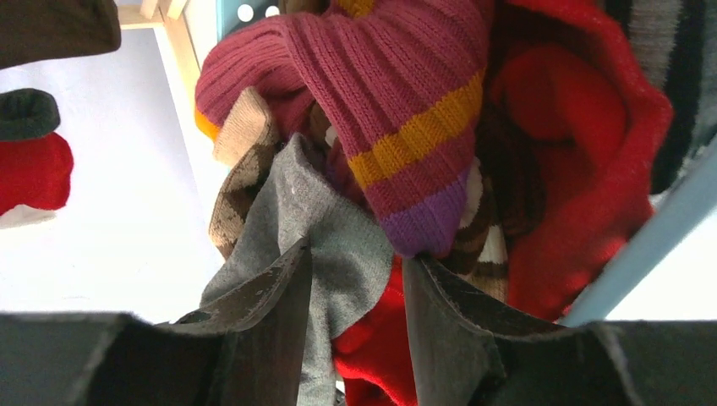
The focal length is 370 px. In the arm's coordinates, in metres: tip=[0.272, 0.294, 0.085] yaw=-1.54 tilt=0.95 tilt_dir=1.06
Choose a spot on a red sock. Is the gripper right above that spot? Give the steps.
Red sock: pixel (35, 160)
Where the gripper would land: (357, 244)
Offset right in the picture ≈ -0.302 m
Offset up in the picture ≈ -0.023 m (measured in the arm's xy plane; from this camera angle, the point appears above the landing spot)
Picture right, in the arm's axes = (cos(yaw), sin(yaw)) = (cos(-1.54), sin(-1.54)) = (0.031, -1.000)
Picture up, in the arm's axes = (-sin(yaw), cos(yaw)) = (1.000, 0.031)
Move = offset right × picture right + offset up × picture up = -0.302 × (0.031, -1.000) + (-0.023) × (1.000, 0.031) = (-0.032, 0.301) m
Goal = tip + move = (0.272, 0.294) + (-0.032, 0.301) = (0.240, 0.595) m
Length of the move = √((-0.032)² + 0.301²) = 0.303 m
Lined up (within 0.02 m)? 0.303 ≥ 0.02, so no
